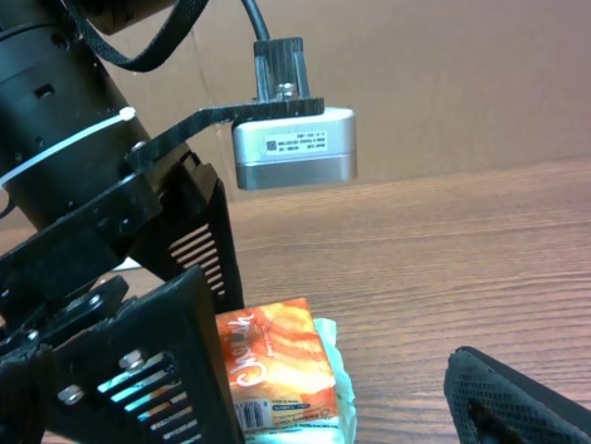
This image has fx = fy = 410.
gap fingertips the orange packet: 3 inches.
